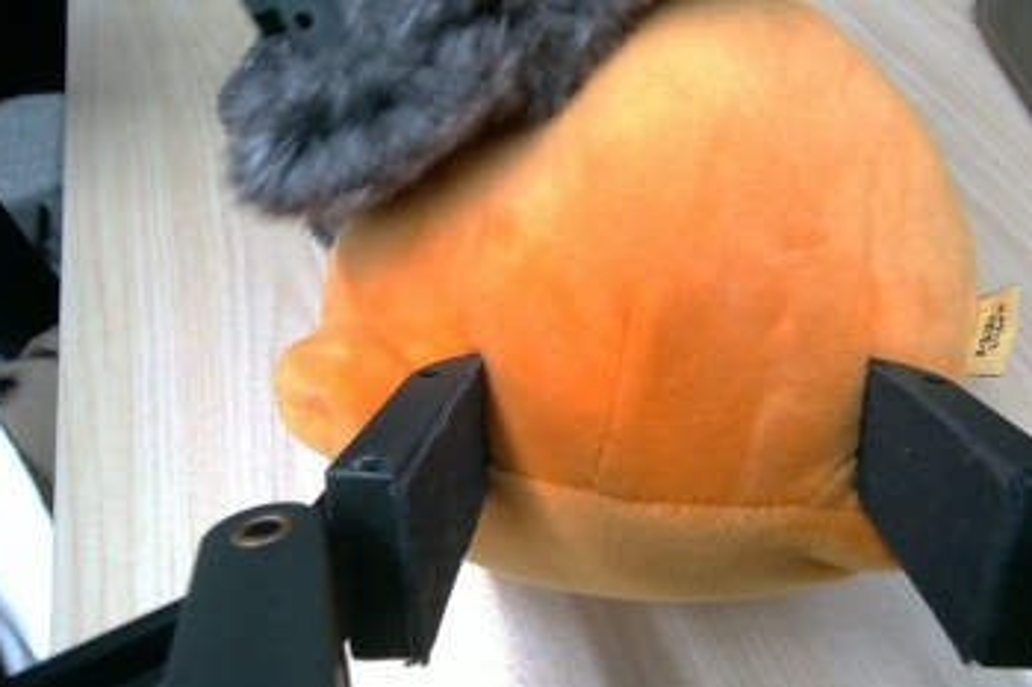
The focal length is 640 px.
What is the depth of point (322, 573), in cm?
5.7
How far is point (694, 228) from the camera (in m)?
0.09
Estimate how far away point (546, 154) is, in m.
0.09
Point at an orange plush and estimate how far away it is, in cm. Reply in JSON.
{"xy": [676, 249], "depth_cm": 9.0}
